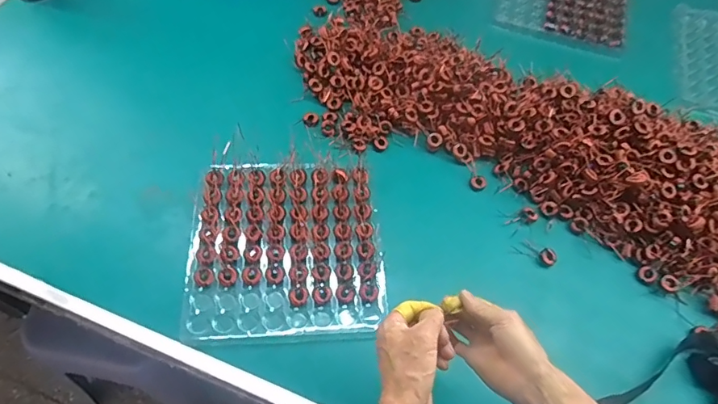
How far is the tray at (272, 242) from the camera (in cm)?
73.0
